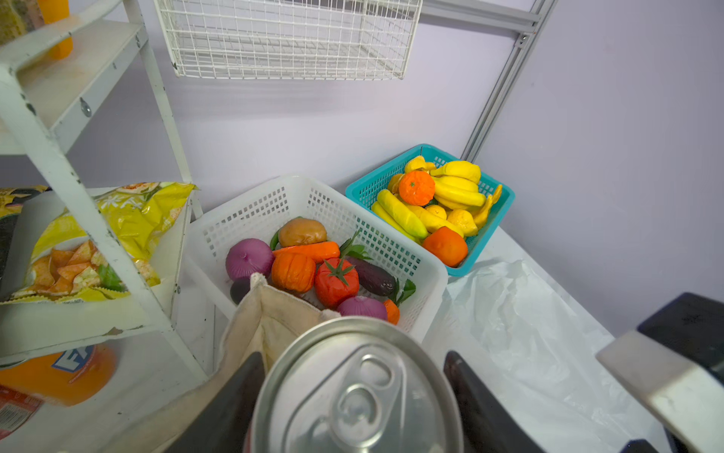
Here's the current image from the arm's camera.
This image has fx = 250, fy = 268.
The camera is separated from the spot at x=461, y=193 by 52.0 cm.
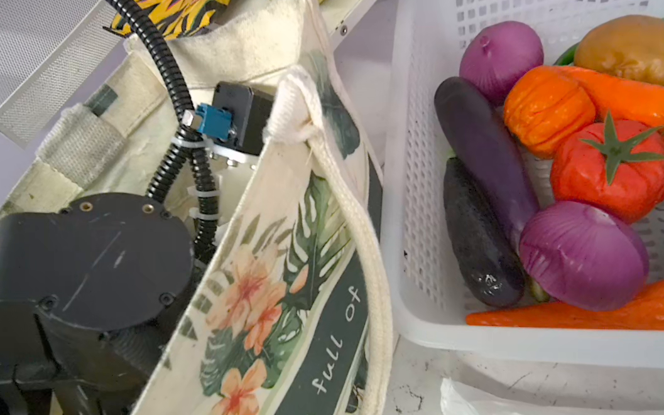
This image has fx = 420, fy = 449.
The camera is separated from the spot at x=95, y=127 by 24.3 cm.
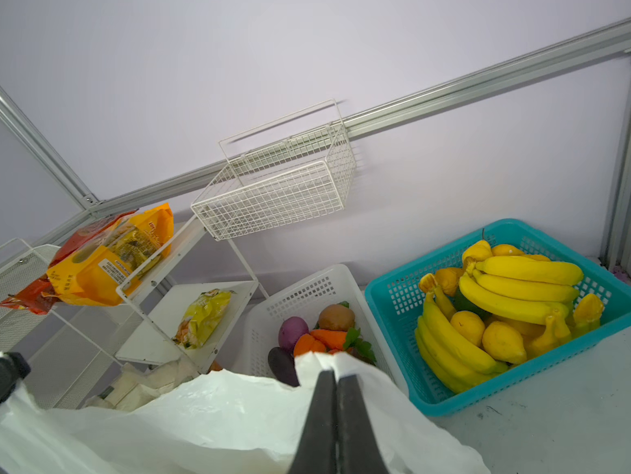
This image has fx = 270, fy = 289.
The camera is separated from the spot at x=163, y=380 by 42.1 cm.
